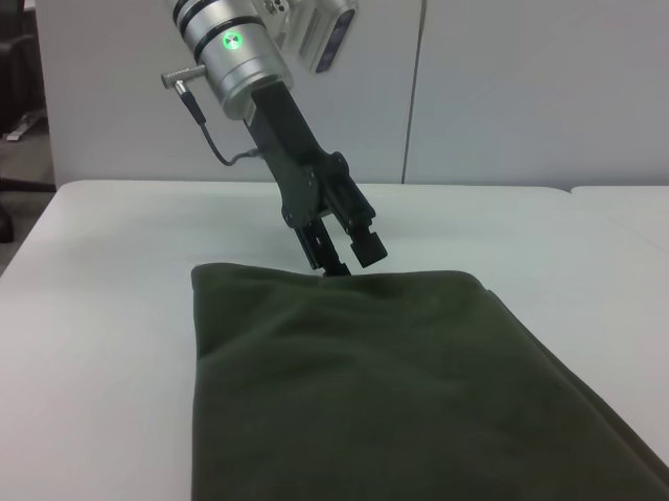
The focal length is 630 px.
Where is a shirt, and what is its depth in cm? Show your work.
Position in the image: (376, 387)
Endpoints: (195, 382), (582, 382)
Size in the image = 582 - 195 = 387 px
True size ~ 23.9 cm
Distance = focal length * true size / size in the image = 630 * 23.9 / 387 = 38.9 cm
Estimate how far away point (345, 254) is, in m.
0.582
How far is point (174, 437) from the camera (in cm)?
34.3
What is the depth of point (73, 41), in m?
0.663
